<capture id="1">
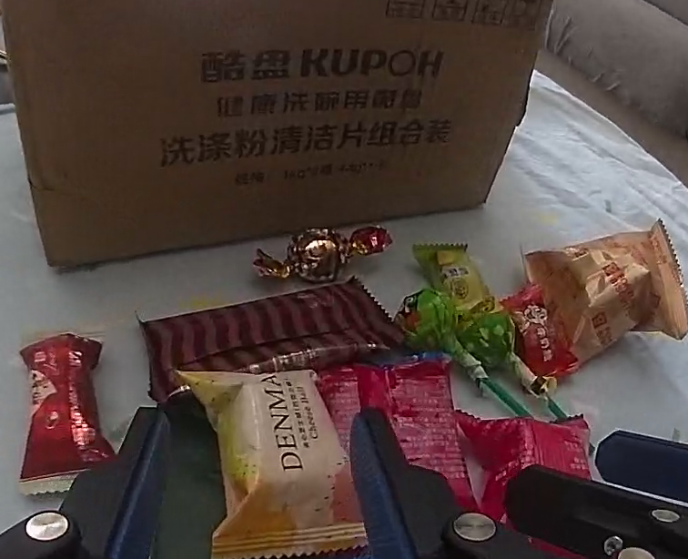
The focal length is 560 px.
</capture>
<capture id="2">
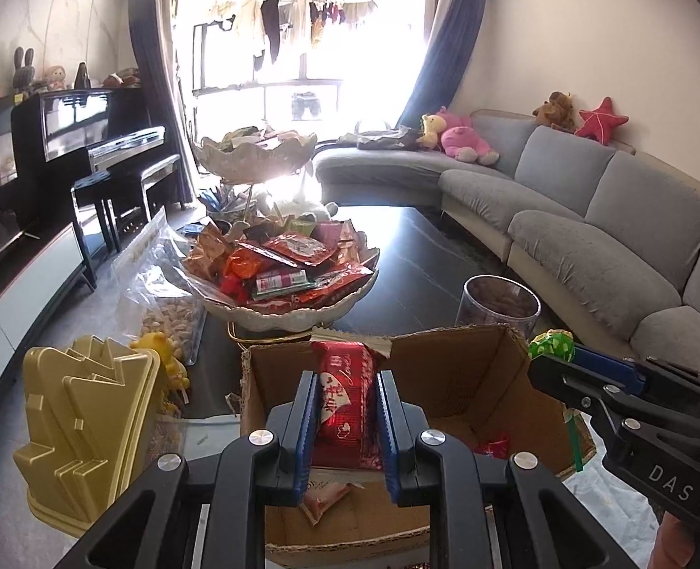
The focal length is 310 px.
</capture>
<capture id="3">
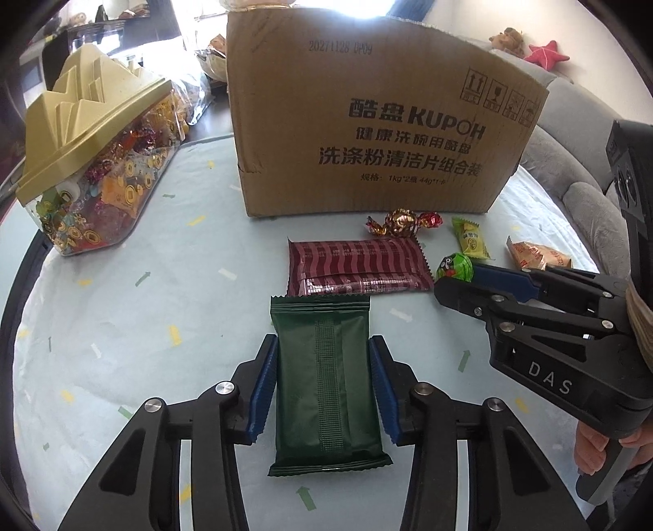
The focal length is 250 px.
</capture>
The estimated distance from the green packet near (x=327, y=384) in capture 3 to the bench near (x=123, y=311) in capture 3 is 0.14 metres.
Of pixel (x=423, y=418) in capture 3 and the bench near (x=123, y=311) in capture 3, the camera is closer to pixel (x=423, y=418) in capture 3.
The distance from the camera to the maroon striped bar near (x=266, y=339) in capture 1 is 0.20 metres.
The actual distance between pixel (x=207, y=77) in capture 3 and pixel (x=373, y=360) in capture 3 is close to 0.58 metres.
